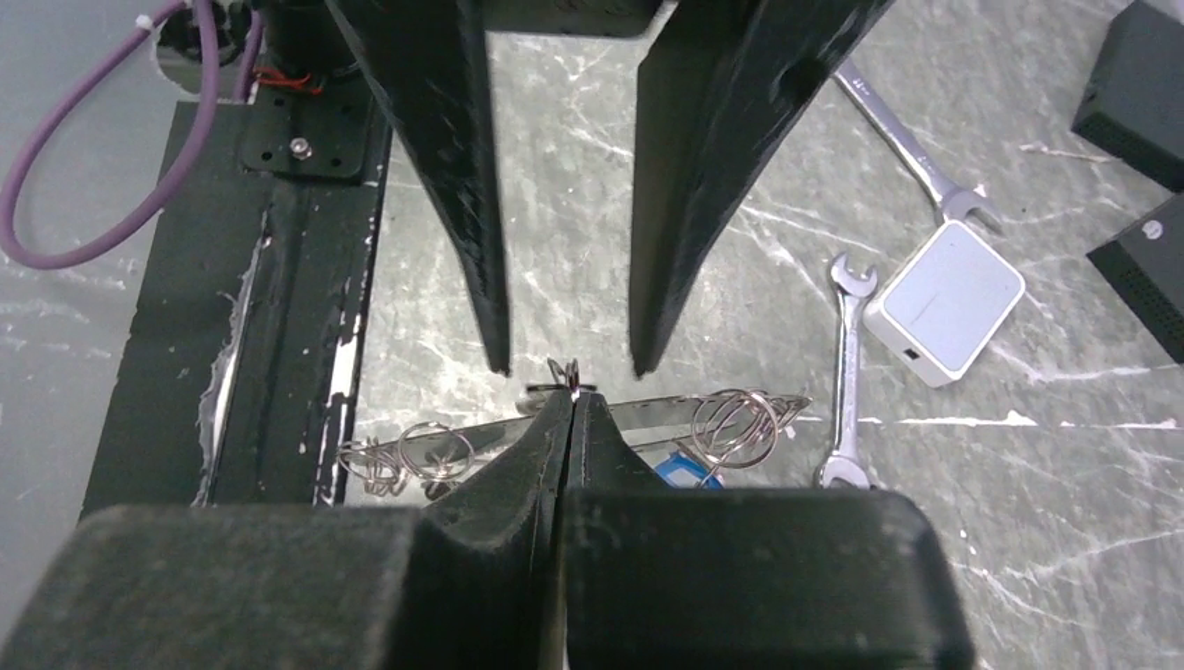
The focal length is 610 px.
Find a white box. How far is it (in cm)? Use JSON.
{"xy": [934, 314], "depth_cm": 39.0}
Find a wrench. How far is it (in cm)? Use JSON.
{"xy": [959, 203], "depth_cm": 44.4}
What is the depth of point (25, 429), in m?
0.30
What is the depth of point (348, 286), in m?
0.35
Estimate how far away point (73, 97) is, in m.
0.36
